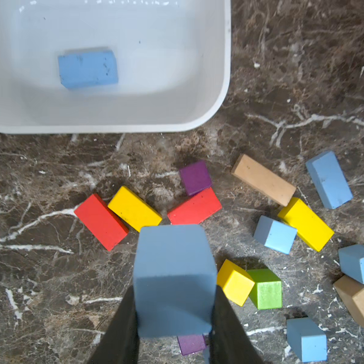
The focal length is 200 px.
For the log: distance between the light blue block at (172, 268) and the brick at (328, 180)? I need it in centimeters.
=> roughly 25.4 centimeters
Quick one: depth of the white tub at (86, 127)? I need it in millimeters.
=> roughly 179 millimeters
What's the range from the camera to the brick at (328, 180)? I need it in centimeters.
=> roughly 24.3 centimeters
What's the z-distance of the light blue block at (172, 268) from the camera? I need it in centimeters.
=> roughly 7.4 centimeters
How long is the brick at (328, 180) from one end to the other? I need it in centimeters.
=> roughly 6.4 centimeters
